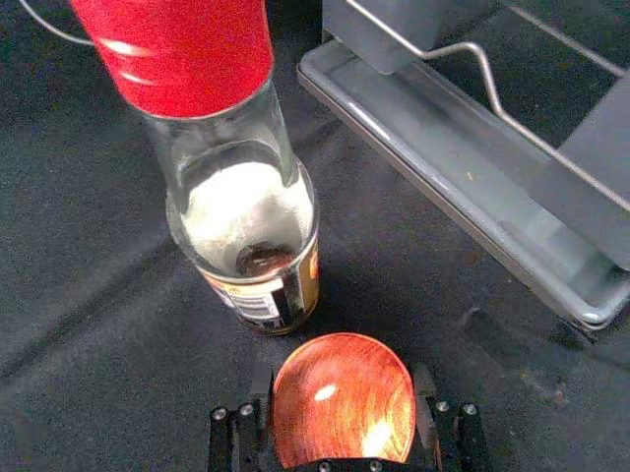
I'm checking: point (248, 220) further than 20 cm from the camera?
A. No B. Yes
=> A.
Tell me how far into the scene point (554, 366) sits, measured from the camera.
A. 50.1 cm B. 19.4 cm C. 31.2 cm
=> B.
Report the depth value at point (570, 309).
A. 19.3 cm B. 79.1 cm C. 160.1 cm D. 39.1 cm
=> A.
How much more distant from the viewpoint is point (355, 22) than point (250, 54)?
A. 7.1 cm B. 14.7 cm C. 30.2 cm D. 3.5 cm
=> B.
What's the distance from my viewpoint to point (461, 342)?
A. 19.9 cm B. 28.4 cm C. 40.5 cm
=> A.
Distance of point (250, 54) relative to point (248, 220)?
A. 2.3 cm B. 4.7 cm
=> B.
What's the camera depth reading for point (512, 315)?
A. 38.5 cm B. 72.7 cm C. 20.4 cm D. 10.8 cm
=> C.
